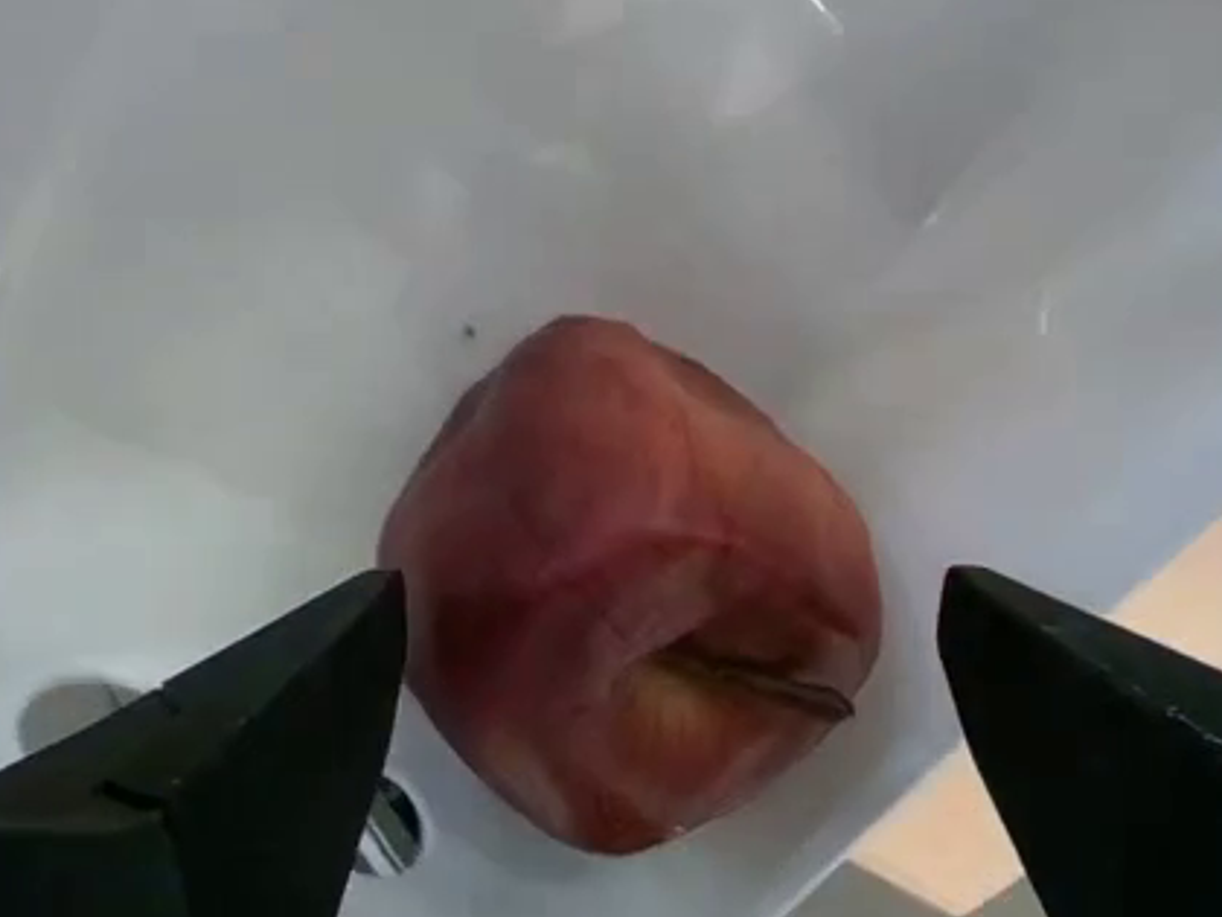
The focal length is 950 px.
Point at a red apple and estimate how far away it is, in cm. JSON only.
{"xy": [627, 540], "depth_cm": 11.0}
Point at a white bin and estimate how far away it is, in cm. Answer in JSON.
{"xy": [1048, 196], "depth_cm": 15.6}
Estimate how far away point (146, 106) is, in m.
0.139
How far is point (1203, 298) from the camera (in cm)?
12.5
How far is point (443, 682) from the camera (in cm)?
11.8
